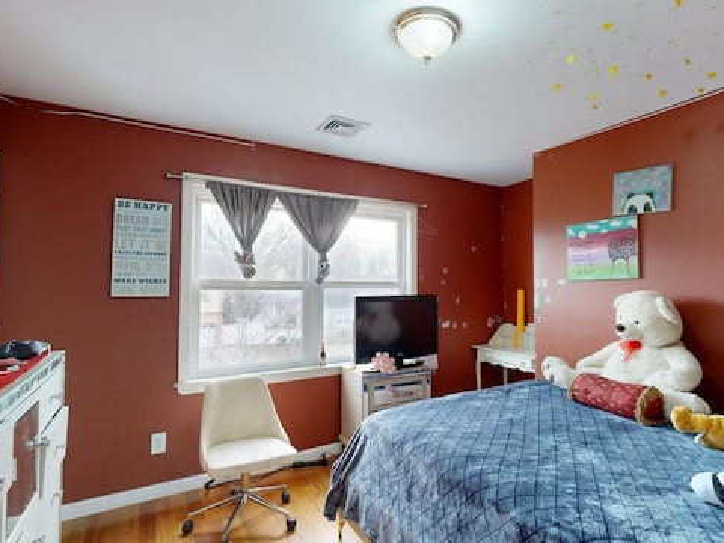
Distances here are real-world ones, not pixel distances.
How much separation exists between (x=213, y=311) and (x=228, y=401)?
69 cm

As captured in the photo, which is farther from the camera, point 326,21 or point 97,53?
point 97,53

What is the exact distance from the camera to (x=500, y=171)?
3729 millimetres

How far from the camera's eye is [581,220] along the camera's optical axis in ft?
9.14

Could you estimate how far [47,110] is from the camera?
2612mm

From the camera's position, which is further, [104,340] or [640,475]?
[104,340]

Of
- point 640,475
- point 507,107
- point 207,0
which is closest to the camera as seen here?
point 640,475

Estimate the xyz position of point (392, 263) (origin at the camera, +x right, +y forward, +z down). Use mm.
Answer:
(289, 3785, -73)

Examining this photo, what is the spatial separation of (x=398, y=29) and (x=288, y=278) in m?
2.07

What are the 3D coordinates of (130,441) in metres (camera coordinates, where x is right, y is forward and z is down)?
(-1.39, 2.74, 1.03)

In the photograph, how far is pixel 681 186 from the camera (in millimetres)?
2259

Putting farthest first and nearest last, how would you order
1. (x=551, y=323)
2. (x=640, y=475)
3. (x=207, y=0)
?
(x=551, y=323) > (x=207, y=0) > (x=640, y=475)

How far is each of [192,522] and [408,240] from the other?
8.24 ft

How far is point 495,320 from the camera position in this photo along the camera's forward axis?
414cm

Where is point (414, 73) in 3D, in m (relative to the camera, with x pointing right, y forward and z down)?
(0.26, 2.08, -0.98)

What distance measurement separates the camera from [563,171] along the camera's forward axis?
295 centimetres

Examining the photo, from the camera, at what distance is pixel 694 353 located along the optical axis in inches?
86.4

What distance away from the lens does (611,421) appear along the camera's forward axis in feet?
6.25

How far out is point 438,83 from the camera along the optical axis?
2174 mm

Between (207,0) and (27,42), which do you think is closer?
(207,0)

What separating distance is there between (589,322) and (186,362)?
2.67 m

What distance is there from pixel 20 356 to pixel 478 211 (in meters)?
3.56

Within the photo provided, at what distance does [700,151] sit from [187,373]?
3.35 m
